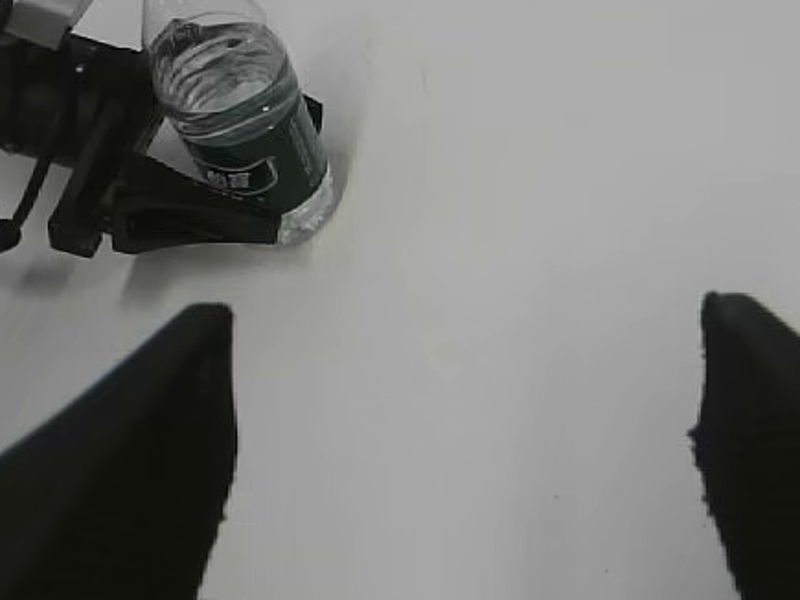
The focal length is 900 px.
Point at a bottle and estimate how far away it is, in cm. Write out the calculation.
Pixel: (225, 81)
Endpoints: (162, 103), (282, 43)
Apparent size = sqrt((282 - 162)^2 + (103 - 43)^2) = 134 px
True size ≈ 5.7 cm
Depth = focal length * true size / apparent size = 900 * 5.7 / 134 = 38.3 cm
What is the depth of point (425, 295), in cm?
42.9
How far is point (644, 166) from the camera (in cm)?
46.5
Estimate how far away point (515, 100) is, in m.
0.508
